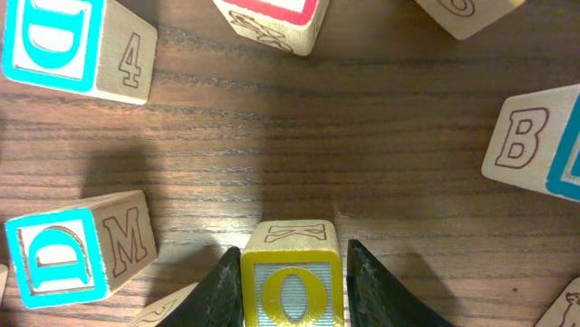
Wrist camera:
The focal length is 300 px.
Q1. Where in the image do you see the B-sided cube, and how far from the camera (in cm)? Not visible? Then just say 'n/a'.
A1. [535, 141], 8.5 cm

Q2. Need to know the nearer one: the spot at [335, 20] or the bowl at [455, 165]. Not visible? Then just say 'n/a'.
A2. n/a

